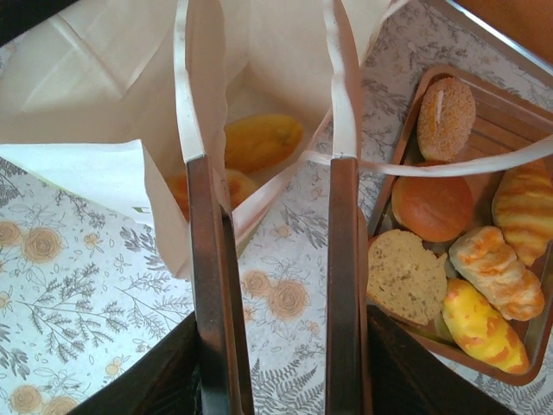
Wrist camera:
Measured from the camera, the farther of the round bun at (432, 206) and the surface at (480, 198) is the surface at (480, 198).
The pale slice at (404, 275) lies at a distance from the fake bread at (257, 138) of about 22.3 centimetres.
The pale slice at (404, 275) is at a depth of 37.8 centimetres.
As for the seeded bun at (445, 117) and the brown slatted tray at (510, 108), the farther away is the brown slatted tray.
Of the surface at (204, 382) and the surface at (206, 135), nearest the camera position is the surface at (204, 382).
